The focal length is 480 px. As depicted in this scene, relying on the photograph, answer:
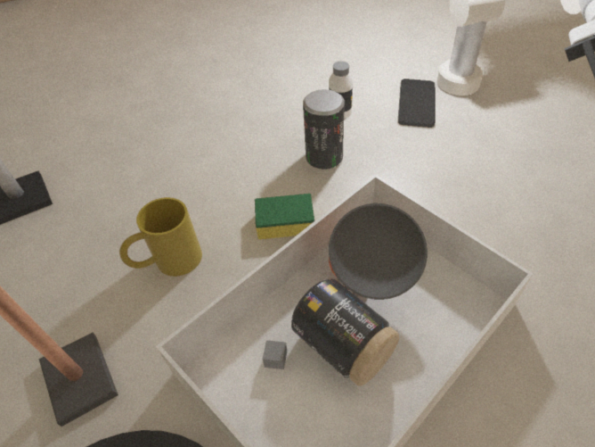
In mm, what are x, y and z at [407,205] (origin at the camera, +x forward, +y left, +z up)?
(683, -160, 26)

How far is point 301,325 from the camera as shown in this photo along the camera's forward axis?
0.565 m

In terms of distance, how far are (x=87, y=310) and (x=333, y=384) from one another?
349 mm

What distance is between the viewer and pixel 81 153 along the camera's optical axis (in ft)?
2.889

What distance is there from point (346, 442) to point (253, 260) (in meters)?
0.285

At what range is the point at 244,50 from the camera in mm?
1085

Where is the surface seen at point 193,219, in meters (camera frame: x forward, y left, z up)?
(0.766, 0.162, 0.006)

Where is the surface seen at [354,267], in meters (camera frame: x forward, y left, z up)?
(0.620, -0.074, -0.057)

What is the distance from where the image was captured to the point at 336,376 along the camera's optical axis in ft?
1.917

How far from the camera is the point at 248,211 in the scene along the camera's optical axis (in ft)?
2.532

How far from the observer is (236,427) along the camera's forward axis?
1.817 feet

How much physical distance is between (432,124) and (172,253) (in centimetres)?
52.6

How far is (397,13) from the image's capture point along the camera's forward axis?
1.170 meters

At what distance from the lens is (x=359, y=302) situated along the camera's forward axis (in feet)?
1.858

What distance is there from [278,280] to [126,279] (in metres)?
0.220

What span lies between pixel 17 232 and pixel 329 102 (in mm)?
519

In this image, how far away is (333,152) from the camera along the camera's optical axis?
0.793 m
